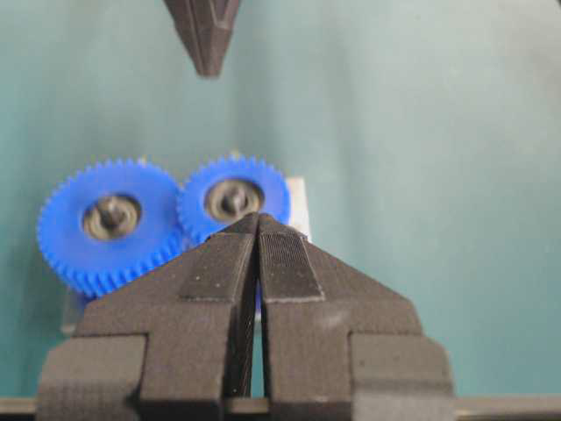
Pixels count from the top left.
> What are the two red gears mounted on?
The gears are blue, not red, and they are mounted on a light-coloured base.
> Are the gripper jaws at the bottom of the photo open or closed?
Closed, or very nearly so
> Which one's nearer, the spot at column 293, row 147 or the small gear near column 235, row 197?
the small gear near column 235, row 197
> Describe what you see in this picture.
Two blue toothed gears with metal centres sit side by side on a light-coloured base, which rests on a plain greenish surface. The dark jaws of a gripper reach in from the bottom edge and hide part of the base. Another dark, blurry, narrow piece comes in from the top.
